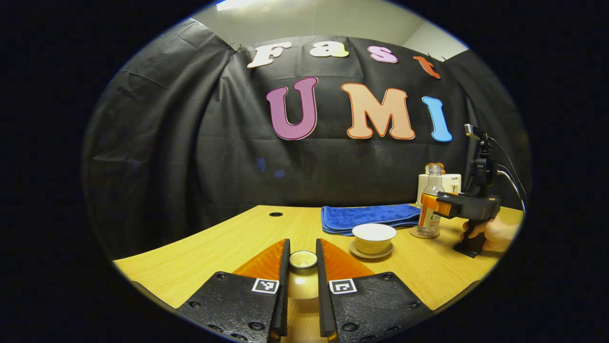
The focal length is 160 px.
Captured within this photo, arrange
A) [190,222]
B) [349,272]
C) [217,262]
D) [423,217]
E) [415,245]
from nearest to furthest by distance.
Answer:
[349,272] → [217,262] → [415,245] → [423,217] → [190,222]

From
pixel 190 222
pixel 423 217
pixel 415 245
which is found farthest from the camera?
pixel 190 222

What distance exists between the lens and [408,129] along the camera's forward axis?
0.589 metres

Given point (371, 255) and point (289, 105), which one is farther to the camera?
point (289, 105)

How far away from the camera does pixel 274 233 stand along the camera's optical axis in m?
0.373

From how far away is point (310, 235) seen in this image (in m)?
0.369

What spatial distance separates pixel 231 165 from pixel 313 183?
15.39 inches

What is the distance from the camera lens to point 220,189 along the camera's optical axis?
23.96 inches

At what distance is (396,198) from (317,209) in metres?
0.383

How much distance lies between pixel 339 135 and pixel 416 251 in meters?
0.565

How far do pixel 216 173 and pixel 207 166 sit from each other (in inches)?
2.21

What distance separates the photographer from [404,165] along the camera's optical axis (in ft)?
2.007

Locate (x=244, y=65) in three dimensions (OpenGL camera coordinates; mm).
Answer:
(-379, 740, -637)

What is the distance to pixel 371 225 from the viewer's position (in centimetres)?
28.8

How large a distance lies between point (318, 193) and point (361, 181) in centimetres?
20.4

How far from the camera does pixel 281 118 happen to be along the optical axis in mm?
656

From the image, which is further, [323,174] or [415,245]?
[323,174]

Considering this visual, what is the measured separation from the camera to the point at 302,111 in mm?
598

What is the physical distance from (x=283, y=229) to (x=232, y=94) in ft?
2.457

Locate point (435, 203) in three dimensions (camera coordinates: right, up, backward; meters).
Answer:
(0.264, -0.067, -0.231)

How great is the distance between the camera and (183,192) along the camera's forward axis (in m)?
0.472

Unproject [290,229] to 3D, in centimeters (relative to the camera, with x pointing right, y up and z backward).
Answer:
(-4.8, -17.4, -40.4)

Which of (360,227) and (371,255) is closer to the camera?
(371,255)
